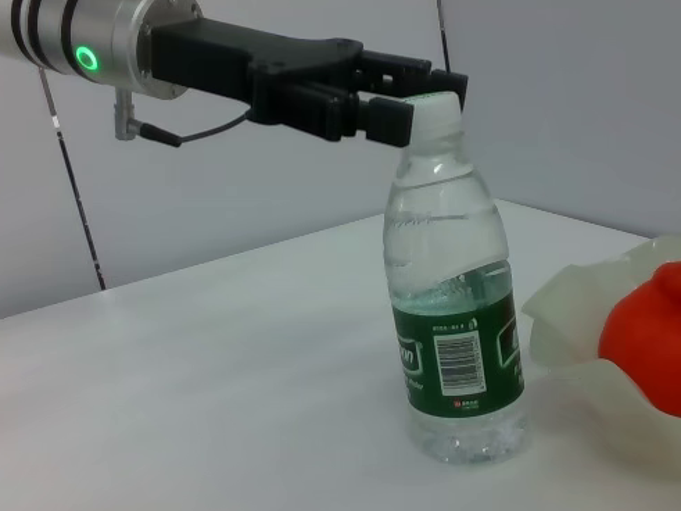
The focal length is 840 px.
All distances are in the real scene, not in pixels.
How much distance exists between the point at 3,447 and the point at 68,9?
0.949 feet

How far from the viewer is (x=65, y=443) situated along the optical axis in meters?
0.544

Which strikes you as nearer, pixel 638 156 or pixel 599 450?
pixel 599 450

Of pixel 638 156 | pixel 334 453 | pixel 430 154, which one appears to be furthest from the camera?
pixel 638 156

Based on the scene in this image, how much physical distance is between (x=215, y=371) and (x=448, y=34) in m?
0.491

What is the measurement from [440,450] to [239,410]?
0.519 ft

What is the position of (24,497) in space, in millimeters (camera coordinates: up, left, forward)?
(-138, 180, 490)

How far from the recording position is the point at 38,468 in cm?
52.0

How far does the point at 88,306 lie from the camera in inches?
31.94

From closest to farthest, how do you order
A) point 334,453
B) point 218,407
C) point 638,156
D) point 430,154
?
1. point 430,154
2. point 334,453
3. point 218,407
4. point 638,156

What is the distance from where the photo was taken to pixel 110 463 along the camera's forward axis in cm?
50.9

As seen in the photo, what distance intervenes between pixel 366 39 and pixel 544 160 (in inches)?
9.16

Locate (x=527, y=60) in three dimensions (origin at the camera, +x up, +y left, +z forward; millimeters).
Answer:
(186, -178, 797)

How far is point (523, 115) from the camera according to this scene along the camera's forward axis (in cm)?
82.7

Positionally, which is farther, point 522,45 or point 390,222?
point 522,45

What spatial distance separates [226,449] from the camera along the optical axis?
49.7 centimetres

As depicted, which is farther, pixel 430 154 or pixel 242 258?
pixel 242 258

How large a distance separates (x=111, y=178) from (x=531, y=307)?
1.752 ft

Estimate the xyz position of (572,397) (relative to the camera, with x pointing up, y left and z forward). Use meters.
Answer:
(-0.080, -0.131, 0.473)

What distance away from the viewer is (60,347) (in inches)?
28.27

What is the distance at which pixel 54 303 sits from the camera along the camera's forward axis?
895 mm

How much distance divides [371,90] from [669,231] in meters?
0.370

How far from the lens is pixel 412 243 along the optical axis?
0.402 metres
